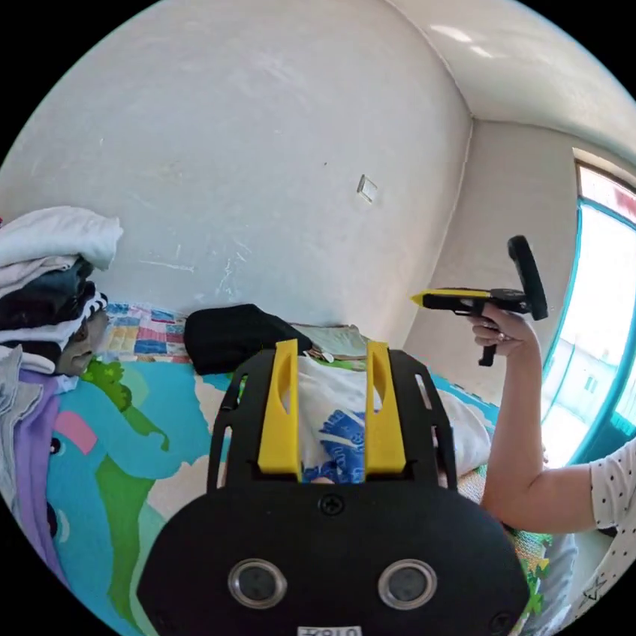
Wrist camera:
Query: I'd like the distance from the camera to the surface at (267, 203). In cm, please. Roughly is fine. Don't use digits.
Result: sixty-seven centimetres
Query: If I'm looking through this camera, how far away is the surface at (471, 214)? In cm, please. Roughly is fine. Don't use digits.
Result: one hundred thirty-four centimetres
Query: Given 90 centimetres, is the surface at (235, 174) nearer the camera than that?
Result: yes
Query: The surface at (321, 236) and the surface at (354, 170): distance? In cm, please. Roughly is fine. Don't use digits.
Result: thirty-four centimetres
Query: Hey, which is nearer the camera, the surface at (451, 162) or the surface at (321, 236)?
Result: the surface at (321, 236)
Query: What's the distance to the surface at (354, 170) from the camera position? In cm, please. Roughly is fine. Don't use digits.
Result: eighty centimetres
